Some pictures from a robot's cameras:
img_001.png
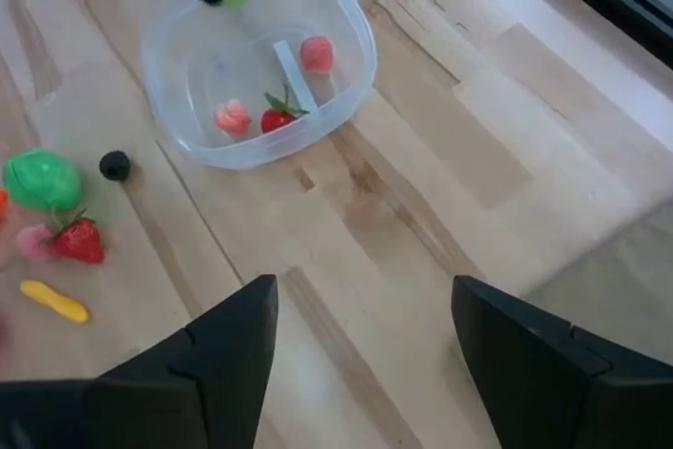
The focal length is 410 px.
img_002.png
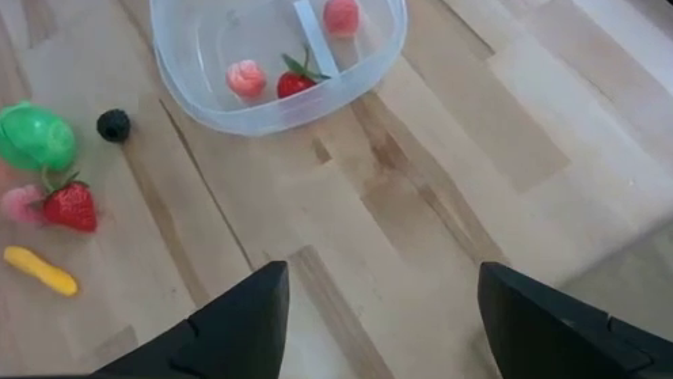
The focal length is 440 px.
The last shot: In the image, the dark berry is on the left.
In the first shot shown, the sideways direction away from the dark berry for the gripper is right.
